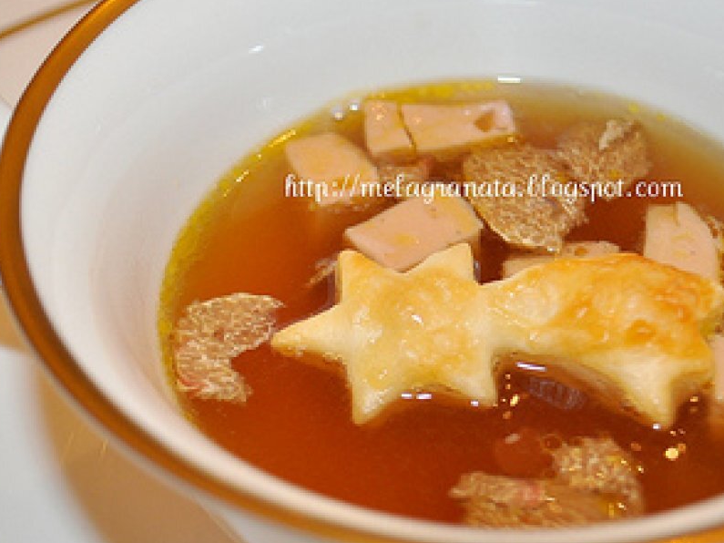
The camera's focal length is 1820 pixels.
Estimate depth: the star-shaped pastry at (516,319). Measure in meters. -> 0.19
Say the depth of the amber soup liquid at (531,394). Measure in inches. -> 8
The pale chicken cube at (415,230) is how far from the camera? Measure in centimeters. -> 21
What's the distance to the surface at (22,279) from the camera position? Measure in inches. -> 6
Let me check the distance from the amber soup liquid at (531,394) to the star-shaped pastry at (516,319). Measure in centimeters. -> 1
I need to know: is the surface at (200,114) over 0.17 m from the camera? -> Yes.
